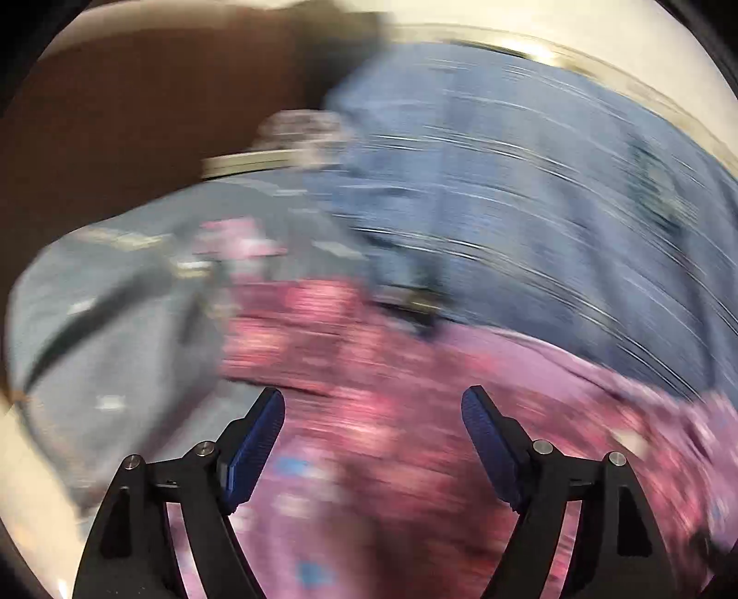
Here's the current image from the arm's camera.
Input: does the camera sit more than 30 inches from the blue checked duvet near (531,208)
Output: no
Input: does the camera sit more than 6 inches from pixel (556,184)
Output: yes
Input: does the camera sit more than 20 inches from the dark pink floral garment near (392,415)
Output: no
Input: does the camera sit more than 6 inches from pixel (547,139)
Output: yes
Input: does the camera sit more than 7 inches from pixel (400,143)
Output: yes
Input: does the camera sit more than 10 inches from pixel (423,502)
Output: no
